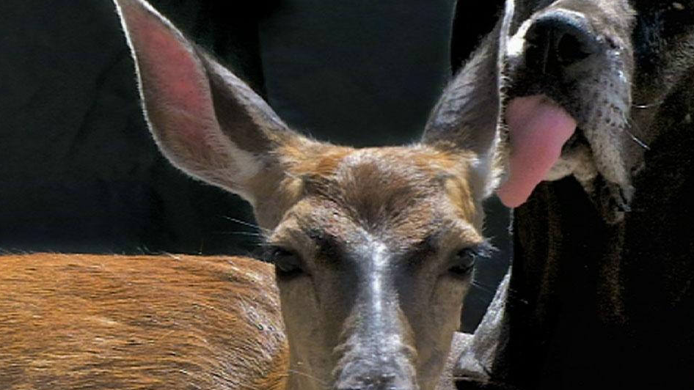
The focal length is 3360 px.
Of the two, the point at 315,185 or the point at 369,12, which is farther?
the point at 369,12

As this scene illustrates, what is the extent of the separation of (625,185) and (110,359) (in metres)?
1.18

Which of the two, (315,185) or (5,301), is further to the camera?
(5,301)

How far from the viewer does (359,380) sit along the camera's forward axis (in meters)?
5.53

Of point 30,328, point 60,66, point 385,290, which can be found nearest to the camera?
point 385,290

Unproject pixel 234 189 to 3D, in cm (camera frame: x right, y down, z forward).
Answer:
(-23, -1, 674)

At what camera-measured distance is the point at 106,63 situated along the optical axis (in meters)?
11.2

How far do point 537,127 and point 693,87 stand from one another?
453 mm

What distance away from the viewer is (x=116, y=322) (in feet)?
24.3

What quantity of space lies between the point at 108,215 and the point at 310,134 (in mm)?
734

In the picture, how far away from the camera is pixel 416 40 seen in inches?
446

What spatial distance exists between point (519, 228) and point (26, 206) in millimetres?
3887

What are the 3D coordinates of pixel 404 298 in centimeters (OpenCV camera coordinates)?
(10, 18, 591)

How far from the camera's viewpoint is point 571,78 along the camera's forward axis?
21.8 feet

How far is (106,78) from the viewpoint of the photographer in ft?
36.6

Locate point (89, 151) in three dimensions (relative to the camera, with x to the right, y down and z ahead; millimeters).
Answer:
(-857, -146, 11192)

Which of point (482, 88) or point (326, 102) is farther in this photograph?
point (326, 102)

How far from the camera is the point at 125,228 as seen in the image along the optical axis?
11.3m

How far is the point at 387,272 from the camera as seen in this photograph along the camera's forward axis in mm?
5880

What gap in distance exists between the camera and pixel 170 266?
25.8ft

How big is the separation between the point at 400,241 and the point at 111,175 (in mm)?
5360

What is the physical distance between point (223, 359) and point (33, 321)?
0.46m

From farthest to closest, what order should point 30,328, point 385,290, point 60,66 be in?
1. point 60,66
2. point 30,328
3. point 385,290
